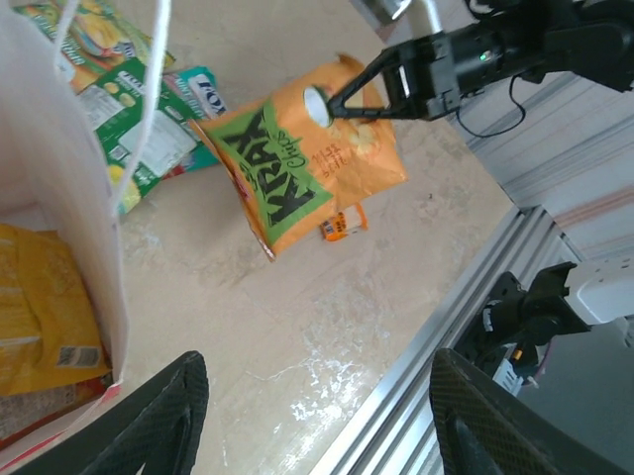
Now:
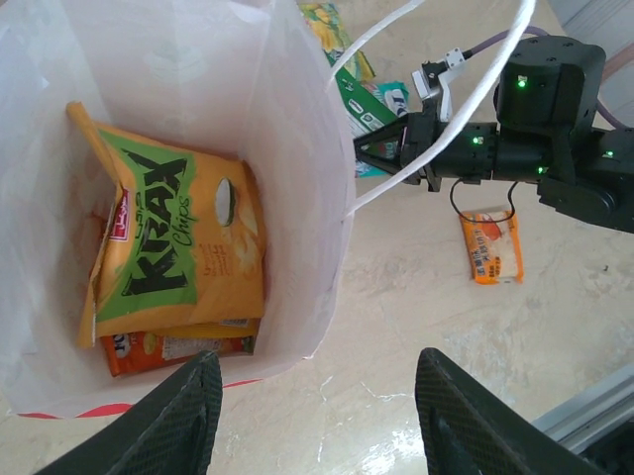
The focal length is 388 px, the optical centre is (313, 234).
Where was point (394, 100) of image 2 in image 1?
[200, 85]
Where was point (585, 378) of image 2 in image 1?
[438, 292]
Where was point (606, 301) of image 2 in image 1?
[438, 223]
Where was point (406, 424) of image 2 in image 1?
[301, 393]
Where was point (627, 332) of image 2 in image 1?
[459, 244]
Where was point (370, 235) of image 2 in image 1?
[215, 226]
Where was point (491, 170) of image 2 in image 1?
moved
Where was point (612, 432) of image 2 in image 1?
[467, 328]
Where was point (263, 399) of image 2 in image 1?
hidden
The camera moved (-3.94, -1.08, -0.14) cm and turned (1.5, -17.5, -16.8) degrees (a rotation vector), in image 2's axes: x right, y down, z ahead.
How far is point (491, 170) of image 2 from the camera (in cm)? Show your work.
Match in image 1: it moved, so can't triangulate
Estimated depth ≈ 36.9 cm
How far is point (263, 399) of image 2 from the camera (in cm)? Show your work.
Match in image 1: hidden, so can't triangulate
Estimated depth ≈ 39.4 cm
